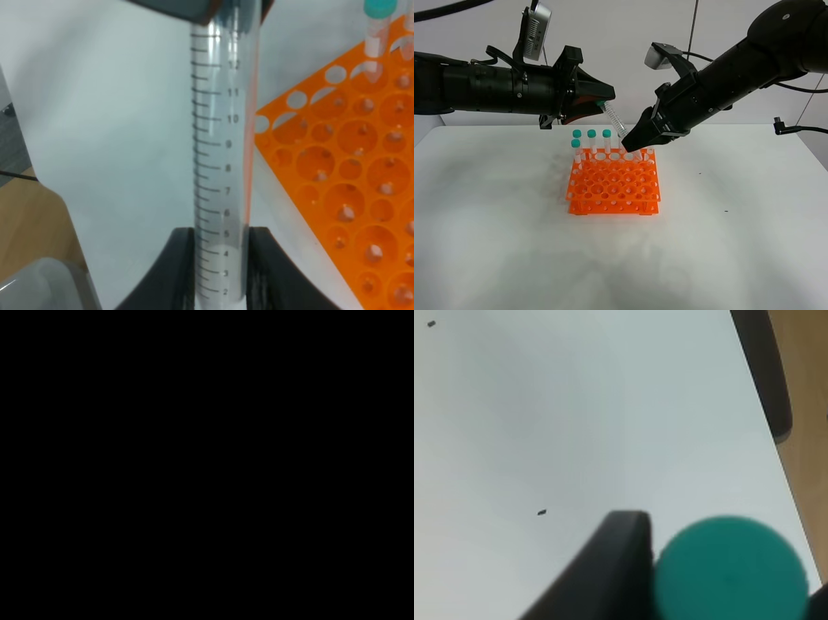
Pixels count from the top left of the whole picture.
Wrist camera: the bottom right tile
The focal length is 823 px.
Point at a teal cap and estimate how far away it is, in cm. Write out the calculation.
Position in the image: (729, 601)
Edges: (654, 602), (808, 602)
Apparent size = 808 - 654 = 154 px
Physical size ~ 1.9 cm
Depth = focal length * physical size / apparent size = 823 * 1.9 / 154 = 10.2 cm
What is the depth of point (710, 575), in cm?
10.4
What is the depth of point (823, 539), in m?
2.322
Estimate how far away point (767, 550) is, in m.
0.107
